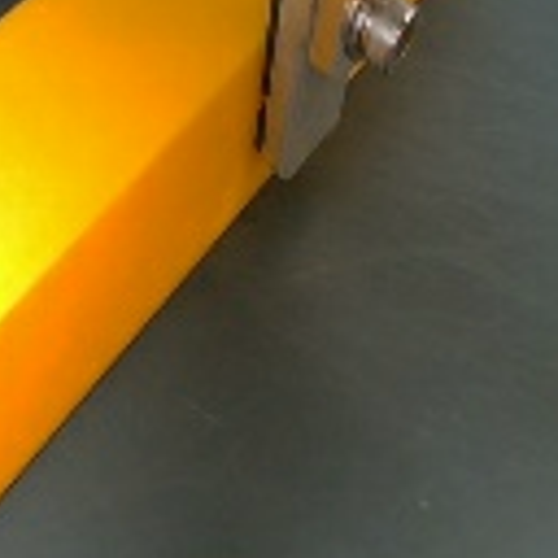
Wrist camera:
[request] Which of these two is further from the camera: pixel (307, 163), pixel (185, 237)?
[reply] pixel (307, 163)
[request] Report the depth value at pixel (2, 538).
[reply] 11.6 cm
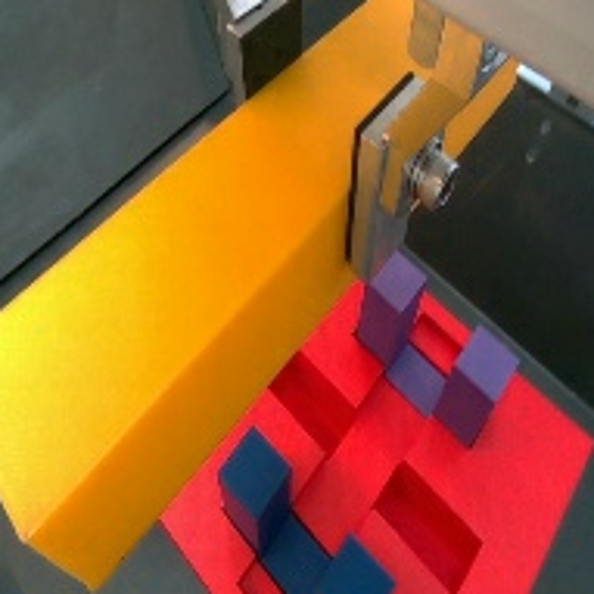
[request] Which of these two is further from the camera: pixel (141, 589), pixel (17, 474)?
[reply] pixel (141, 589)
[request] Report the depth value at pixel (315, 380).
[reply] 37.1 cm
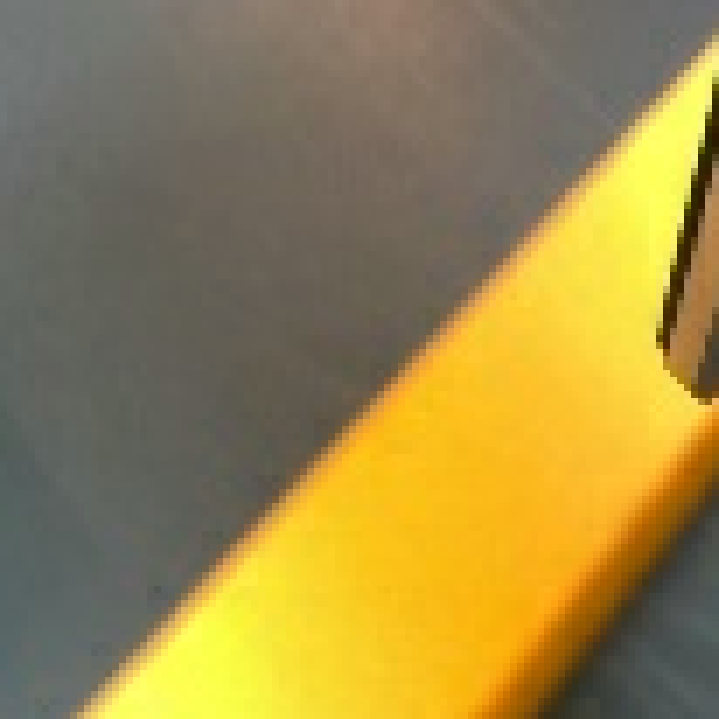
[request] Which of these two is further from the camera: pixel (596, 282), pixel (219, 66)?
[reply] pixel (219, 66)
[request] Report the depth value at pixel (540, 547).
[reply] 16.0 cm
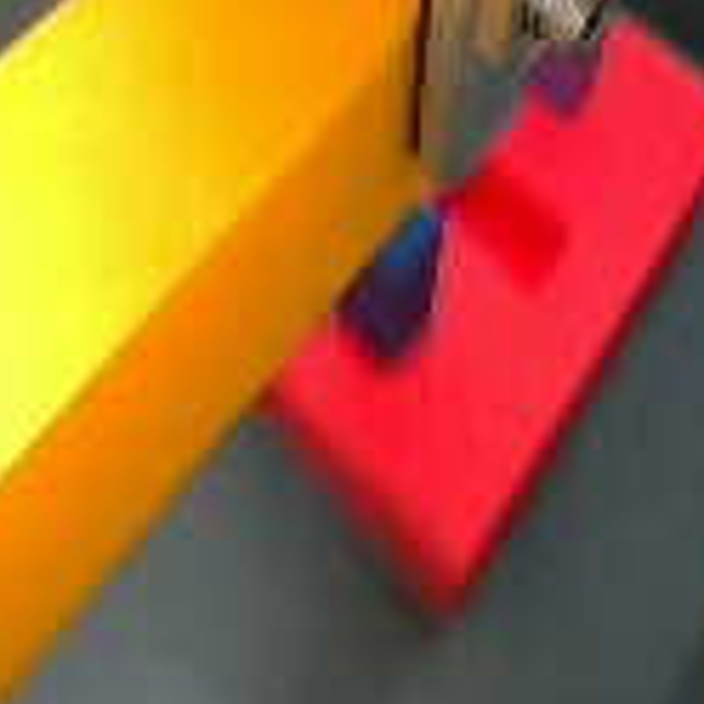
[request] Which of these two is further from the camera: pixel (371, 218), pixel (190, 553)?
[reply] pixel (190, 553)
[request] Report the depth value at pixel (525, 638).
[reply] 40.1 cm
